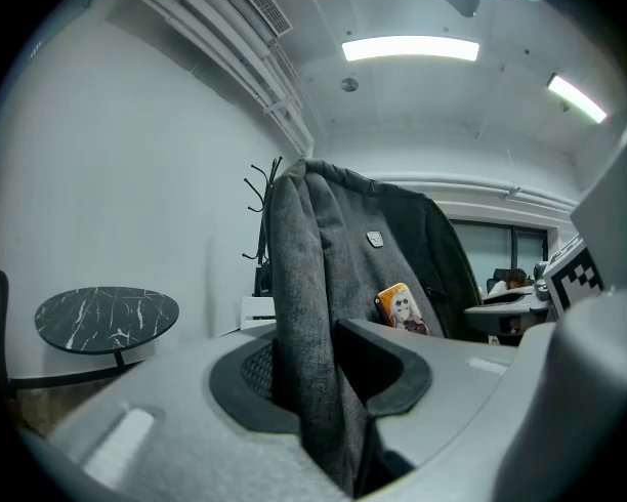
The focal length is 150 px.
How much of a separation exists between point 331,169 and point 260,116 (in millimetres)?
2400

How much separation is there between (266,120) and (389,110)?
5.996 ft

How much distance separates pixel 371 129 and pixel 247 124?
1.87 meters

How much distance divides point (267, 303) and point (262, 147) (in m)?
2.02

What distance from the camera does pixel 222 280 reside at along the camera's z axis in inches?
60.59

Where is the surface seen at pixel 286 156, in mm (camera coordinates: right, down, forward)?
(-459, -1574, 2304)

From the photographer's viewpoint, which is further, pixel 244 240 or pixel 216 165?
pixel 244 240

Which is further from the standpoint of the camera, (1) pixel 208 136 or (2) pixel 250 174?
(2) pixel 250 174

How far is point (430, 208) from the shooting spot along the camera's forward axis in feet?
0.58

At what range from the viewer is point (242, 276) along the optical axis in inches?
70.05

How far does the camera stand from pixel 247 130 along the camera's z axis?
4.965ft

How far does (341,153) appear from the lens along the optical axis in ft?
7.08

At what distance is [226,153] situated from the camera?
1.36 m

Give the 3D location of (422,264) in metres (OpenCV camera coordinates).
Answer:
(0.140, 0.019, 0.174)

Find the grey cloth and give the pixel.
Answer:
[306,294]

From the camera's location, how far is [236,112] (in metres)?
1.30

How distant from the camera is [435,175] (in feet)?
4.23
